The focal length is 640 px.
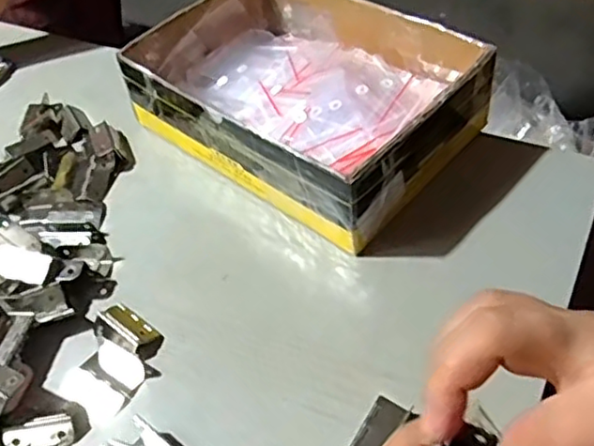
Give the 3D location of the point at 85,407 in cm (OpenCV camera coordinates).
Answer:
(-12.8, 11.1, 39.2)

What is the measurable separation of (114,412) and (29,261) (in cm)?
12.4

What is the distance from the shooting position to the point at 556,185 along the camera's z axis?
0.472 m

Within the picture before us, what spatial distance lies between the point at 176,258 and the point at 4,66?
32.2 cm

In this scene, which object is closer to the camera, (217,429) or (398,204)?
(217,429)

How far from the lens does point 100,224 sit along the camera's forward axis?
0.493 meters

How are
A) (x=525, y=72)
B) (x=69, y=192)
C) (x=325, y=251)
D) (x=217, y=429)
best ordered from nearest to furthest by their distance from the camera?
1. (x=217, y=429)
2. (x=325, y=251)
3. (x=69, y=192)
4. (x=525, y=72)

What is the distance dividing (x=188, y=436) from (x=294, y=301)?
0.352 feet

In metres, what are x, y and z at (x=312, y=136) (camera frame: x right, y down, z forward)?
(0.012, -0.065, 0.486)

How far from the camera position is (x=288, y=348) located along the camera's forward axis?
40.6 centimetres

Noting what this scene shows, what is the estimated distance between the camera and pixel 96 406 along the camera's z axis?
392 millimetres

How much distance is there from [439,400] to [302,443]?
0.540ft

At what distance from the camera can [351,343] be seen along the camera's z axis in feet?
1.333

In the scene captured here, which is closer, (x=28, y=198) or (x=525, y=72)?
(x=28, y=198)

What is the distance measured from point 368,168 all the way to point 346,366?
12.2 cm

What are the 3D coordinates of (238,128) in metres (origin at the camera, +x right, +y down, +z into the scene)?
(-0.041, -0.066, 0.447)

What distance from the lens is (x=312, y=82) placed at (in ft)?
1.701

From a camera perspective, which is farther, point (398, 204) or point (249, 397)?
point (398, 204)

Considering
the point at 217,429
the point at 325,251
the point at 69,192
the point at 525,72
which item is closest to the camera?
the point at 217,429

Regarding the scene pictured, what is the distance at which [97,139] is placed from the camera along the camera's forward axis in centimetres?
53.4

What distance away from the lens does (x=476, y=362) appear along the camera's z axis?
21.8cm

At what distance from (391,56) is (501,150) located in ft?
0.394

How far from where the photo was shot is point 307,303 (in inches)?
16.79
